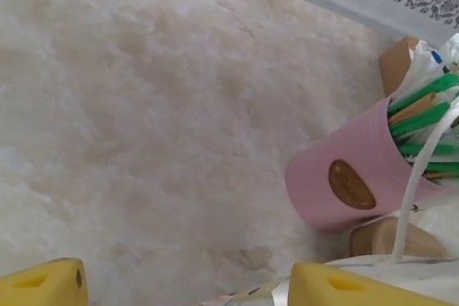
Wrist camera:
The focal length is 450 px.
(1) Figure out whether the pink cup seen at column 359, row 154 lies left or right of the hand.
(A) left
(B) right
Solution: (B)
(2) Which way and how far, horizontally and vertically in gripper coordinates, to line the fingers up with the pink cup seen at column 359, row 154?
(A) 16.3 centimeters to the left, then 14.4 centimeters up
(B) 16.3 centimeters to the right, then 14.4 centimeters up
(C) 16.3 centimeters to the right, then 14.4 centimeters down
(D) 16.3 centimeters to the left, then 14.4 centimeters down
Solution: (C)
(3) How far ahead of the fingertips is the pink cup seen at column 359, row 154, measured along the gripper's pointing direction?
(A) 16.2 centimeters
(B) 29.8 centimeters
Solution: (B)
